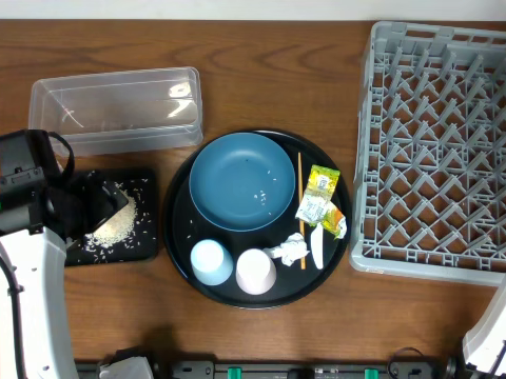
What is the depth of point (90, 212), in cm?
65.1
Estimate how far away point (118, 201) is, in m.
0.681
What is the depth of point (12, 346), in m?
0.413
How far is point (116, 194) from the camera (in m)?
0.681
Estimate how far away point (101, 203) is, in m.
0.660
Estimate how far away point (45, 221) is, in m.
0.473
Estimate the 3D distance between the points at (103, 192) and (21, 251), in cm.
23.2
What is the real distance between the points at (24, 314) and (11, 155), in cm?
19.8
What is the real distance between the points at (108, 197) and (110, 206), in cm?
2.6
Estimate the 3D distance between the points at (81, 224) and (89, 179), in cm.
6.8
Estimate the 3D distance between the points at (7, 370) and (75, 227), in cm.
23.3
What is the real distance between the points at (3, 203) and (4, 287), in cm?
8.8
